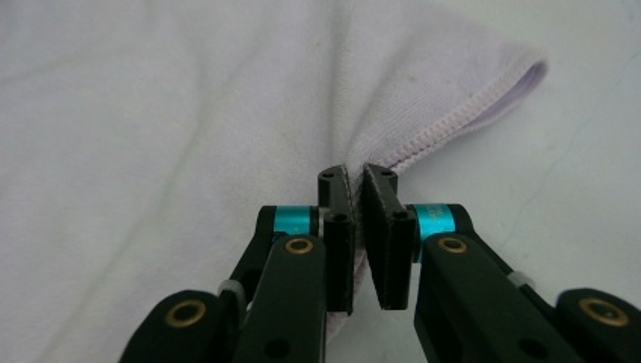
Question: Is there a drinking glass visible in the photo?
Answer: No, there is not.

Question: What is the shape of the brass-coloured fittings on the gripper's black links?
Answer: They are ring-shaped.

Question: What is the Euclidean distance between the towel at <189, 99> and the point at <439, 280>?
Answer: 16.8 cm.

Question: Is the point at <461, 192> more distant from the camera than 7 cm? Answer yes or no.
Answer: Yes.

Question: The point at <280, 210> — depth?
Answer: 8.9 cm.

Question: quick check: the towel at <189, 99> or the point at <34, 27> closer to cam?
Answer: The towel at <189, 99>.

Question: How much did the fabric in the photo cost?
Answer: The photo cannot show its price.

